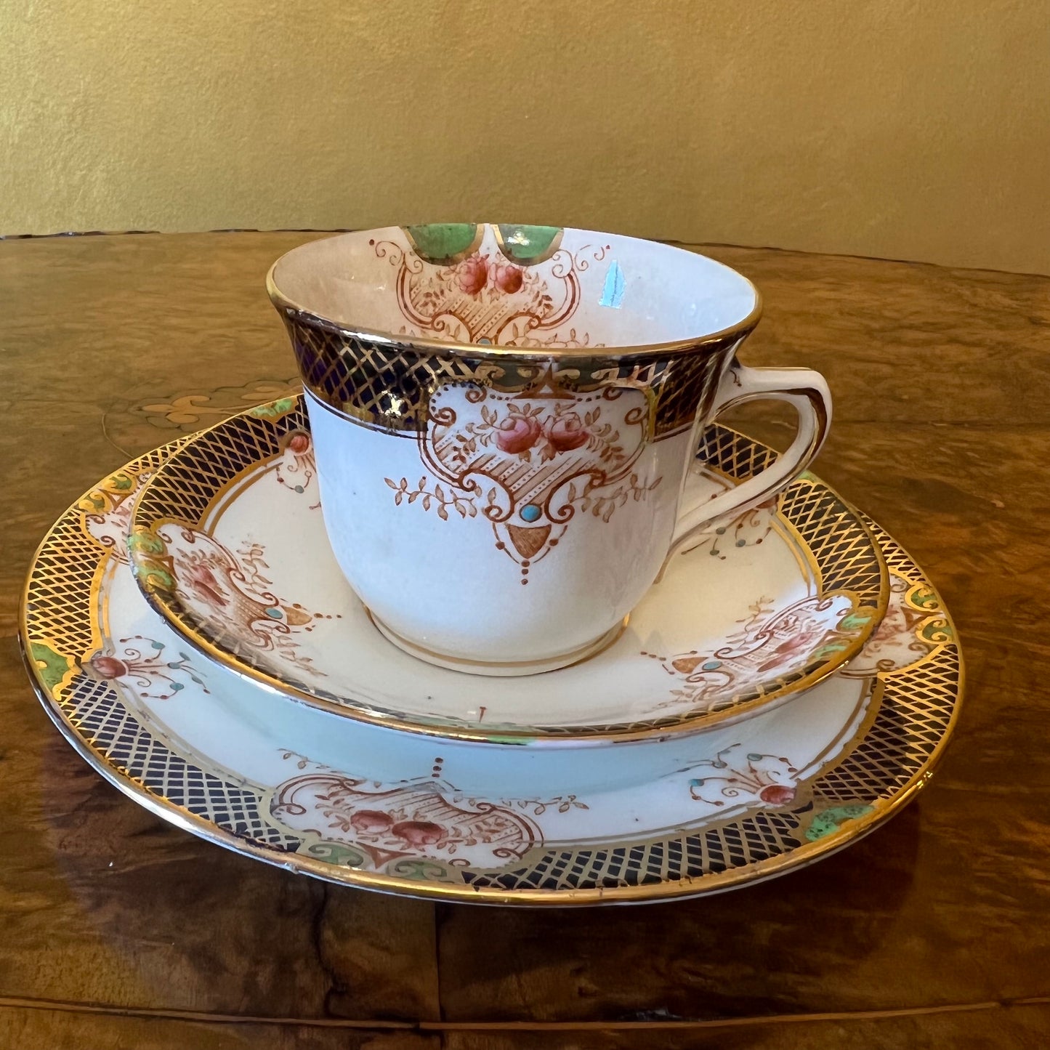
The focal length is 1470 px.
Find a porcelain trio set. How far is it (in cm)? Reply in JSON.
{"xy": [502, 589], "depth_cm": 26.6}
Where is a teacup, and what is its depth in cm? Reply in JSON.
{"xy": [519, 425], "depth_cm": 24.8}
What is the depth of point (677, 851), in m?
0.23
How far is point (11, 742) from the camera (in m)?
0.26
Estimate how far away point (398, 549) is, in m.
0.27
